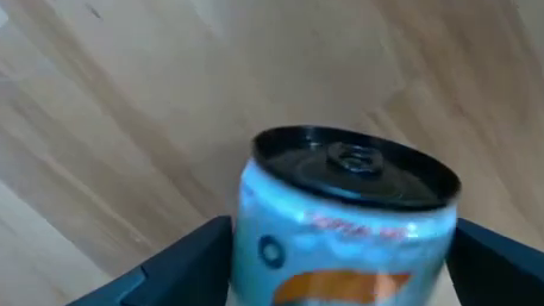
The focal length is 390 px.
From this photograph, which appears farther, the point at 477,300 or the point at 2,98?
the point at 2,98

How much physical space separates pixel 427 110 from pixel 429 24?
2.6 cm

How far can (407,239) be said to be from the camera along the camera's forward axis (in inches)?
2.92

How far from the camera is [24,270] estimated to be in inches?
5.81

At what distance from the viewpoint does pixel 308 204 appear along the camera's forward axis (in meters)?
0.075

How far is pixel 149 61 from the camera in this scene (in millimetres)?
121

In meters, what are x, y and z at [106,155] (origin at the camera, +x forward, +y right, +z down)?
(0.131, -0.053, 0.001)

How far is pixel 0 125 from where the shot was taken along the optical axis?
13.0cm

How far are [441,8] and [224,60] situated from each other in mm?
66

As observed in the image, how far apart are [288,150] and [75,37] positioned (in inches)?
2.89

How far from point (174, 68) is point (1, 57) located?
51mm

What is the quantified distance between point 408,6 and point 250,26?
1.84 inches

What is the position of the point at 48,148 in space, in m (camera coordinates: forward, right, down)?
(0.132, -0.072, -0.001)

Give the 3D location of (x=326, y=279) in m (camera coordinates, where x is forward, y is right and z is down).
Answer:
(0.076, 0.011, 0.025)

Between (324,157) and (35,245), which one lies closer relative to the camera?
(324,157)

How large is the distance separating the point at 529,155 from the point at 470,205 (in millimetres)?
26

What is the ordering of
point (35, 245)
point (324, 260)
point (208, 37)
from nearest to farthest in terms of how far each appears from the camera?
1. point (324, 260)
2. point (208, 37)
3. point (35, 245)

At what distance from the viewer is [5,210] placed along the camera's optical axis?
14.0cm

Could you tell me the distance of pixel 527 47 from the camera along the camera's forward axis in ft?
0.368

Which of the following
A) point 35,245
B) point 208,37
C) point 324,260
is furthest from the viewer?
point 35,245

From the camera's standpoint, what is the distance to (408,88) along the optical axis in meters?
0.119

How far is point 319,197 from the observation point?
0.245 ft

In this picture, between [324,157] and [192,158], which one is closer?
[324,157]
